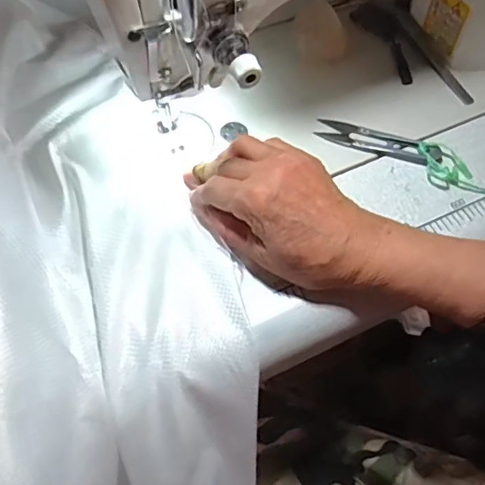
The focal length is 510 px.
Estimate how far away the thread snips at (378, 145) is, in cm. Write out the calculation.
Edge pixels: (318, 121), (442, 155)
True size parallel to the image plane: about 10.4 cm
Size in pixels = sqrt((442 - 318)^2 + (155 - 121)^2) = 129 px
Distance from the camera = focal length * true size / size in pixels = 510 * 10.4 / 129 = 41.1 cm
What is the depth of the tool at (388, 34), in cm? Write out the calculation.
Edge pixels: (354, 8), (412, 82)
True size parallel to the image plane: about 8.7 cm
Size in pixels = sqrt((412 - 354)^2 + (82 - 8)^2) = 94 px
Distance from the camera = focal length * true size / size in pixels = 510 * 8.7 / 94 = 47.2 cm
